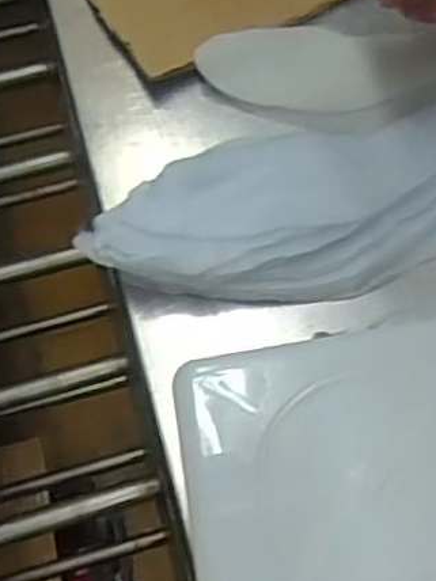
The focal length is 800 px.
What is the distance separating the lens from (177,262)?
13.67 inches

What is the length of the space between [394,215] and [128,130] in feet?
0.473

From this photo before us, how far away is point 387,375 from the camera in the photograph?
253mm

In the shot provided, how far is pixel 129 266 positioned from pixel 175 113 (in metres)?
0.106

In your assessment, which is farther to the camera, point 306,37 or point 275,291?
point 306,37

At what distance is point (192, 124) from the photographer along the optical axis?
412 mm

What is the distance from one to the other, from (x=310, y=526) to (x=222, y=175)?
0.565 feet

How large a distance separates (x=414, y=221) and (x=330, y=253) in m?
0.047

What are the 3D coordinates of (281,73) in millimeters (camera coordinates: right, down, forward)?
(34, -114, 416)

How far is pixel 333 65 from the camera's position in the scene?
0.417 metres

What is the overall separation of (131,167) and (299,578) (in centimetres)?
23.3

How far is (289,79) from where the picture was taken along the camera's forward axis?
0.415 meters

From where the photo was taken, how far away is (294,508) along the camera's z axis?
24.3 centimetres

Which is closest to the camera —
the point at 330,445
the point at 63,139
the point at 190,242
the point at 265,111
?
the point at 330,445

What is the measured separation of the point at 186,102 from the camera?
41.5cm

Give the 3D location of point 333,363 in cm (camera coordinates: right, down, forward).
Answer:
(3.7, 2.3, 25.4)

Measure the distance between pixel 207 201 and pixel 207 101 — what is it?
0.084 m

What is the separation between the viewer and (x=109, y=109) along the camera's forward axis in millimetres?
416

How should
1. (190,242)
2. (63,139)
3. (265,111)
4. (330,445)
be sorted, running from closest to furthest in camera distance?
(330,445) < (190,242) < (265,111) < (63,139)

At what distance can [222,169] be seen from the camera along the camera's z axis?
36.0 cm

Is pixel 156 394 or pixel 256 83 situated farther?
pixel 256 83

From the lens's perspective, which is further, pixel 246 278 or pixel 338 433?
pixel 246 278

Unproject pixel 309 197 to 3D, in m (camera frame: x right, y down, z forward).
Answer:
(0.041, -0.042, 0.359)
